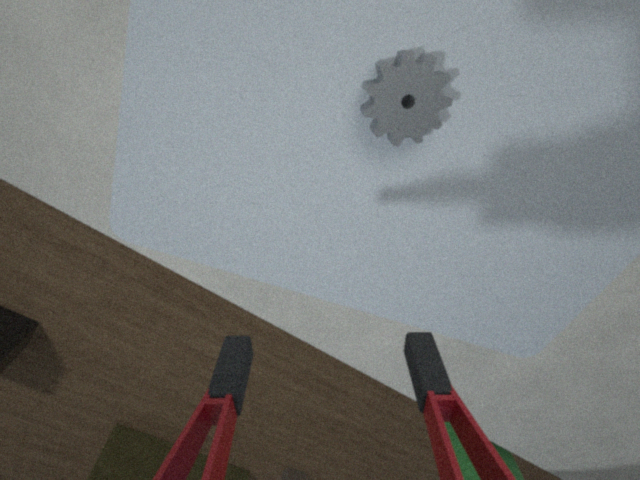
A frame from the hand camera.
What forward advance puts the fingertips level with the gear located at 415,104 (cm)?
11.6 centimeters
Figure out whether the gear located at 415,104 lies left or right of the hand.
Right
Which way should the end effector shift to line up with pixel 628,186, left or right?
Right
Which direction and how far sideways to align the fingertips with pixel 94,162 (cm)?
Left: 15.4 centimeters
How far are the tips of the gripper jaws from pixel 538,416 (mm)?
384 millimeters
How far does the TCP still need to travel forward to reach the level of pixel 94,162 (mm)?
130 millimeters
